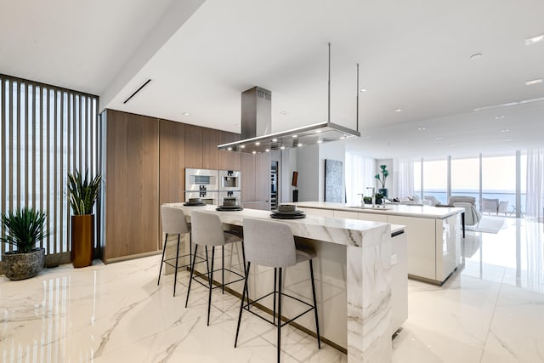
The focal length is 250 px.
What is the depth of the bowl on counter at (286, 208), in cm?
212.9
